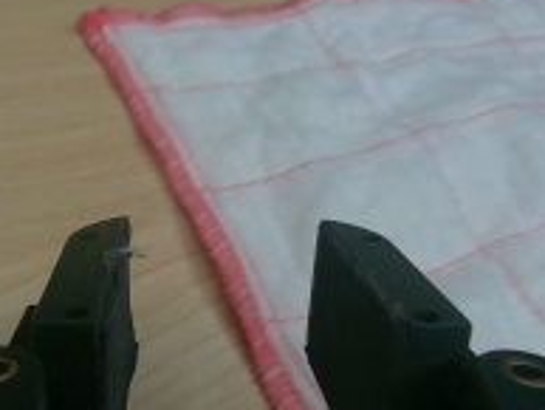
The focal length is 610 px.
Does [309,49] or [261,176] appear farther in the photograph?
[309,49]

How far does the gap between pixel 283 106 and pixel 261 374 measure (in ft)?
0.34

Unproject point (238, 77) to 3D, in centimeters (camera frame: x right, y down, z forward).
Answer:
(-1.3, -4.5, 22.1)

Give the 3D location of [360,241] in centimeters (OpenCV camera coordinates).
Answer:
(1.2, 0.6, 9.4)

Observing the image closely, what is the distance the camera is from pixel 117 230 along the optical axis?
0.10 m

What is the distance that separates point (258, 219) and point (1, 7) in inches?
4.77

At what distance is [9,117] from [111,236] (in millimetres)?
105

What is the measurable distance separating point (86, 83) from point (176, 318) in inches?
3.54

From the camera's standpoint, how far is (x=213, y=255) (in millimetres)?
167

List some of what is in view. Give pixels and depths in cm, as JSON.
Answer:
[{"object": "cloth", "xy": [472, 154], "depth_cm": 23.0}]

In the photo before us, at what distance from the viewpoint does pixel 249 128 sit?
0.672 feet

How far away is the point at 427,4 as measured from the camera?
0.962 feet

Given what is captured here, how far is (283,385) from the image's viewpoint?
0.15m

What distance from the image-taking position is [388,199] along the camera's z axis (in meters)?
0.20

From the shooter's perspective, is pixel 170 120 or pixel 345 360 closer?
pixel 345 360

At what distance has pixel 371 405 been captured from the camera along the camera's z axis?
0.08 metres

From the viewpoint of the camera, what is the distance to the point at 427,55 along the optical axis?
26.6 centimetres

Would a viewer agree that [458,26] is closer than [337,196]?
No
